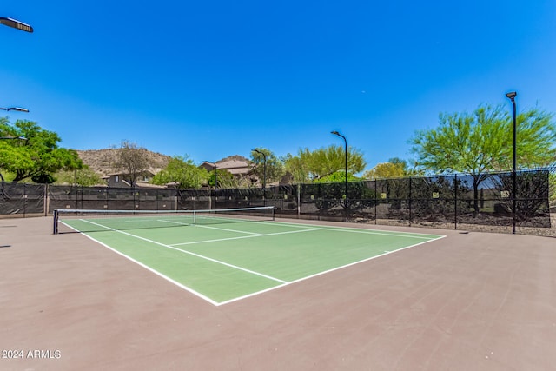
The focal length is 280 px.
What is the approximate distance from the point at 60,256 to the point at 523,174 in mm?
17225

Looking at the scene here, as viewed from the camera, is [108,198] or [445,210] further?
[108,198]

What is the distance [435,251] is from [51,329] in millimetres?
8349

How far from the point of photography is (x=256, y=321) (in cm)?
330

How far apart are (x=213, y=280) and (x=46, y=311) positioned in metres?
2.27

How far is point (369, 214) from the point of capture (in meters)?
16.8

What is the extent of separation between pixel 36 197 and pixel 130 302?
2426 centimetres

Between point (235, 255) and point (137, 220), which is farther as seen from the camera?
point (137, 220)

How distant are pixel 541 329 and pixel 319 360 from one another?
2.65m

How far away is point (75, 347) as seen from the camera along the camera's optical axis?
2.70 meters

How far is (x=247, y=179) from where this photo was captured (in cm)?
4188

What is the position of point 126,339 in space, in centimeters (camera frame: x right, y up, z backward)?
(-155, -157, -285)

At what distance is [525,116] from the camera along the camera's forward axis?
1781 cm

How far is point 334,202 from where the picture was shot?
18.7 metres

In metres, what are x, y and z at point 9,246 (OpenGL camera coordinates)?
(-8.11, -1.83, -8.44)

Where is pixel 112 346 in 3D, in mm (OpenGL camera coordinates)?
(-1608, -1561, -2717)

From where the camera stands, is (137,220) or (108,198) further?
(108,198)

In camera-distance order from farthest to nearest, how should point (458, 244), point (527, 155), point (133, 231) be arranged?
1. point (527, 155)
2. point (133, 231)
3. point (458, 244)

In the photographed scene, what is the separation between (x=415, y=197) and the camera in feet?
49.9

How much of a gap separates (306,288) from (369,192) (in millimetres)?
13899

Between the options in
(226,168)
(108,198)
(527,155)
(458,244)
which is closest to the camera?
(458,244)

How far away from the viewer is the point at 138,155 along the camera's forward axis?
1941 inches

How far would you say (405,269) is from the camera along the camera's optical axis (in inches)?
226
